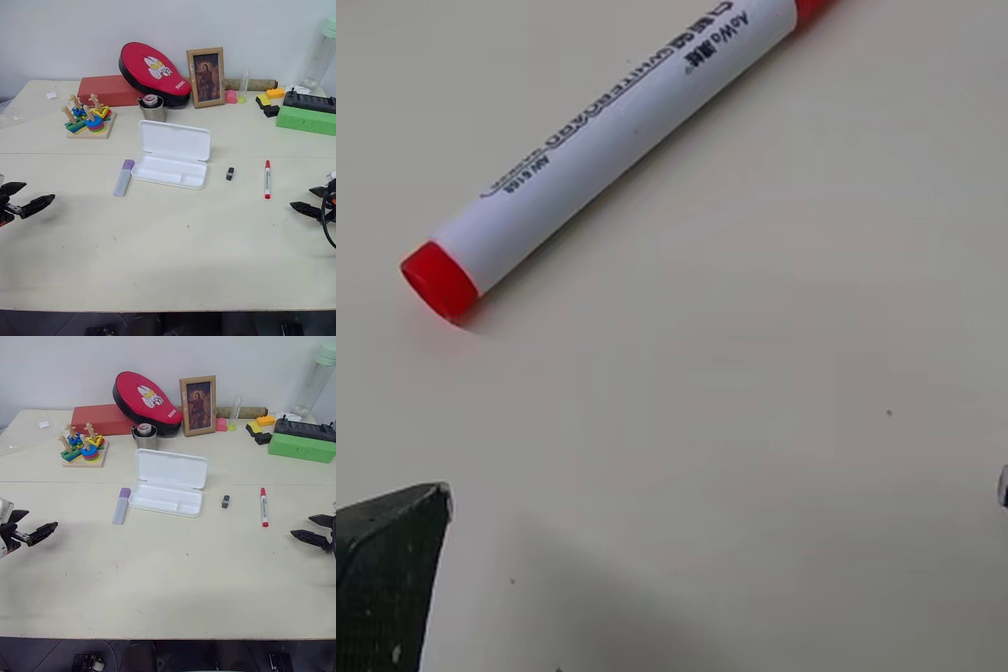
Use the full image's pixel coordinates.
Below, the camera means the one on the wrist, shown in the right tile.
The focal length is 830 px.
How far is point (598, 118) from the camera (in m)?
0.165
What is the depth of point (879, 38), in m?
0.196
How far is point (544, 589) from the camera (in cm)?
13.1
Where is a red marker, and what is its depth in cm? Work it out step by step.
Position in the image: (630, 118)
Edges: (624, 77), (672, 133)
Size in pixels = √((672 - 624)² + (133 - 77)²) = 74 px
Actual size ≈ 1.5 cm
Depth = focal length · actual size / size in pixels = 830 · 1.5 / 74 = 16.8 cm
